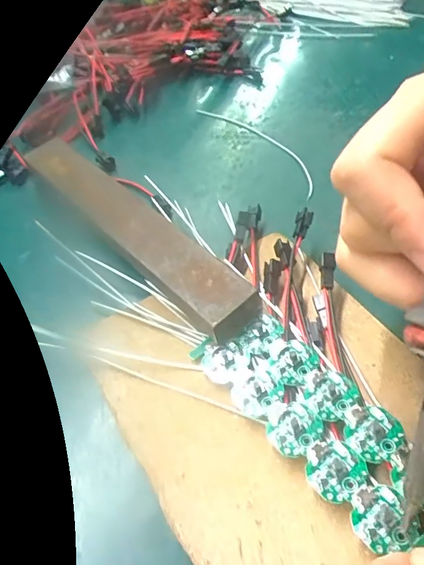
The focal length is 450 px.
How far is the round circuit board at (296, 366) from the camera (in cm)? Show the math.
Endpoints: (268, 360), (319, 360)
Actual size ≈ 2.3 cm
Size in pixels = 319 − 268 = 51 px
Distance = focal length × actual size ÷ size in pixels = 450 × 2.3 ÷ 51 = 20.3 cm
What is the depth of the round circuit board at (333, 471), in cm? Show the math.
Endpoints: (308, 448), (355, 492)
Actual size ≈ 2.5 cm
Size in pixels = √((355 − 308)² + (492 − 448)²) = 64 px
Distance = focal length × actual size ÷ size in pixels = 450 × 2.5 ÷ 64 = 17.6 cm
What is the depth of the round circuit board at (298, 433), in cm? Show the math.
Endpoints: (265, 427), (324, 427)
Actual size ≈ 2.4 cm
Size in pixels = 324 − 265 = 59 px
Distance = focal length × actual size ÷ size in pixels = 450 × 2.4 ÷ 59 = 18.3 cm
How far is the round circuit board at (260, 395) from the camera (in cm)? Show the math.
Endpoints: (270, 371), (240, 410)
Actual size ≈ 2.2 cm
Size in pixels = √((270 − 240)² + (410 − 371)²) = 49 px
Distance = focal length × actual size ÷ size in pixels = 450 × 2.2 ÷ 49 = 20.2 cm
